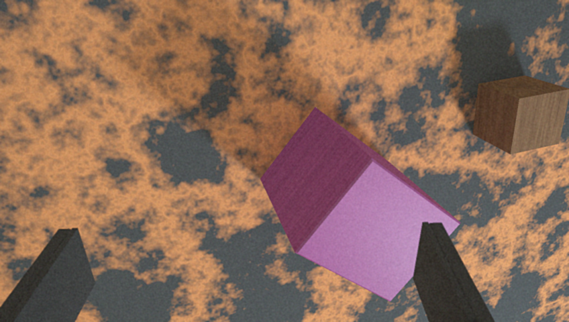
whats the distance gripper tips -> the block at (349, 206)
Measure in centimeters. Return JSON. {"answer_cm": 6.0}
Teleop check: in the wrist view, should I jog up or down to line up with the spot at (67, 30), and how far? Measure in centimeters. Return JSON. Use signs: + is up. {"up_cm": 3.9}
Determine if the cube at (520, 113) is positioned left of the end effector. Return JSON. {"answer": false}
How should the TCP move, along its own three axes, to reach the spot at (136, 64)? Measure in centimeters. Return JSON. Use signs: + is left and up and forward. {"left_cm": 5.5, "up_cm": 2.3, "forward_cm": 9.4}
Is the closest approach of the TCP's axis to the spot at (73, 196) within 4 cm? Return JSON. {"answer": false}
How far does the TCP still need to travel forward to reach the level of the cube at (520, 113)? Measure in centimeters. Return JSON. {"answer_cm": 10.9}
